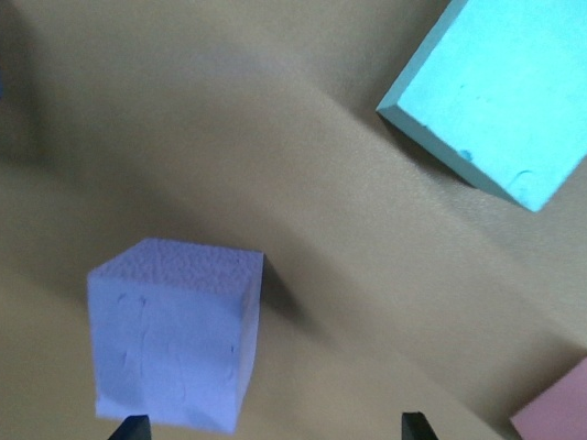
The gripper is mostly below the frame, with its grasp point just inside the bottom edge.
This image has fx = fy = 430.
Operator: In the end effector's frame, what displacement reaches the purple block at <174, 305>?
A. 38 mm to the left / 45 mm down / 2 mm forward
B. 38 mm to the right / 45 mm down / 2 mm forward
C. 38 mm to the right / 45 mm up / 2 mm forward
D. 38 mm to the left / 45 mm up / 2 mm forward
Robot: D
Operator: Aligning with the light blue block at <514, 85>. Lateral correction? Vertical correction?
A. 77 mm to the right / 120 mm up
B. 77 mm to the right / 120 mm down
C. 77 mm to the left / 120 mm up
D. 77 mm to the left / 120 mm down
Robot: A
